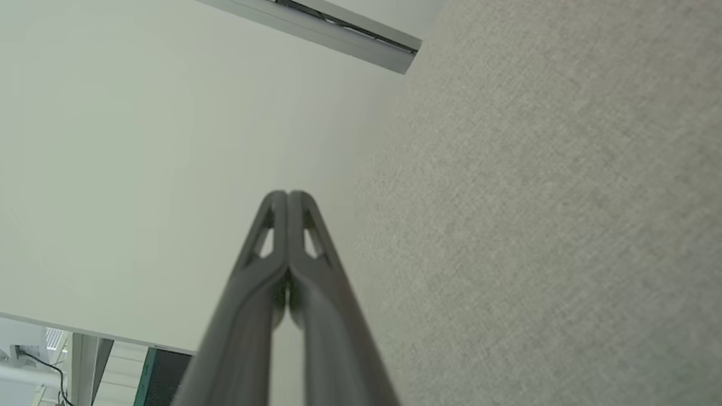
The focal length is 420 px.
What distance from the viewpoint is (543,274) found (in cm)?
20.2

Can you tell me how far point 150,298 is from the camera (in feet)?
3.359

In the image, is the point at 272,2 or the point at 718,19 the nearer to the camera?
the point at 718,19

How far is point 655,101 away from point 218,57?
627mm

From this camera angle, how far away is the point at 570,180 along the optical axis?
0.202 metres

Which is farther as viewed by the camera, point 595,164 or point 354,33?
point 354,33

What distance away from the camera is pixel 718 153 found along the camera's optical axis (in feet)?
0.505

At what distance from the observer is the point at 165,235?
0.890 meters

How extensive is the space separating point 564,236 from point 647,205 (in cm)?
3.5

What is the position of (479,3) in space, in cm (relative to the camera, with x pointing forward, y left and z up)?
(31.8, -8.7, 14.9)

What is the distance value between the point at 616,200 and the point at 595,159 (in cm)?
2.1

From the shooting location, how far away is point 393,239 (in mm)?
331

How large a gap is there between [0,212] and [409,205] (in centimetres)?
93.0

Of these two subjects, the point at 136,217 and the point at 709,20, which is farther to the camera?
the point at 136,217

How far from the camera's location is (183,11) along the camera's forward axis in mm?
602

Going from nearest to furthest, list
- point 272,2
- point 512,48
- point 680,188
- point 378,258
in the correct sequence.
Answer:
point 680,188 < point 512,48 < point 378,258 < point 272,2

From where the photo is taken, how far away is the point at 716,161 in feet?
0.506

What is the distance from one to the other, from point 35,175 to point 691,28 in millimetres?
963

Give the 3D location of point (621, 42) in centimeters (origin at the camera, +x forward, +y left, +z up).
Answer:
(19.6, -11.3, 7.1)

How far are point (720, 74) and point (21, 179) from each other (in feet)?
3.266

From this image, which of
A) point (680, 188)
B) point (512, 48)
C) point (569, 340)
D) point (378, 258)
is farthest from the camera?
point (378, 258)

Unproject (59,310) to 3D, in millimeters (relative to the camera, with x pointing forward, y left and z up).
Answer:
(1004, 793, -287)

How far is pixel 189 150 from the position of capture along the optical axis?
75.9cm
